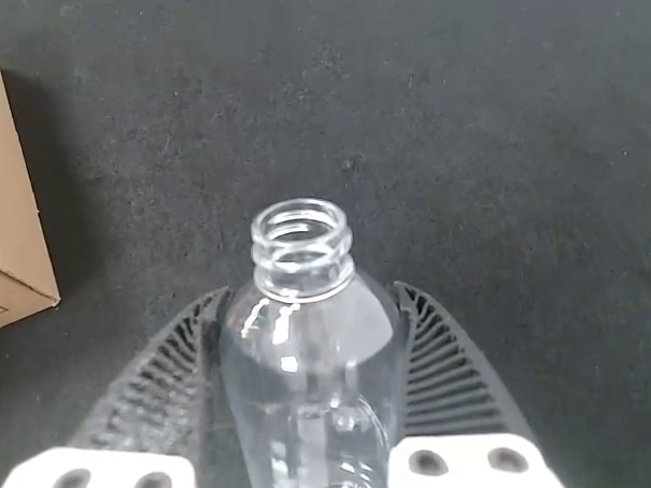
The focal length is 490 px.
Q: Please report the distance between the lens and the surface at column 623, row 390.
A) 97 millimeters
B) 469 millimeters
C) 213 millimeters
A: C
Q: What's the depth to the surface at column 413, row 85?
A) 488 millimeters
B) 272 millimeters
C) 152 millimeters
A: B
Q: how far apart the surface at column 340, row 33 and the surface at column 13, row 200
A) 330 millimeters
B) 561 millimeters
C) 194 millimeters
D) 114 millimeters
A: C
Q: What is the distance between the camera and the surface at column 340, row 33?
A) 287 millimeters
B) 142 millimeters
C) 579 millimeters
A: A
Q: Can you tell me which is farther away, the surface at column 13, row 200 or the surface at column 548, row 116?
A) the surface at column 548, row 116
B) the surface at column 13, row 200
A: A
Q: how far away is the surface at column 19, row 401 from the camera in this shot
A) 217 millimeters
B) 398 millimeters
A: A
Q: Let me know the depth of the surface at column 440, row 92.
A) 190 millimeters
B) 270 millimeters
A: B
Q: how far is it the surface at column 623, row 390 to the surface at column 413, row 85
A) 65 millimeters
B) 38 millimeters
C) 108 millimeters
D) 182 millimeters
A: D
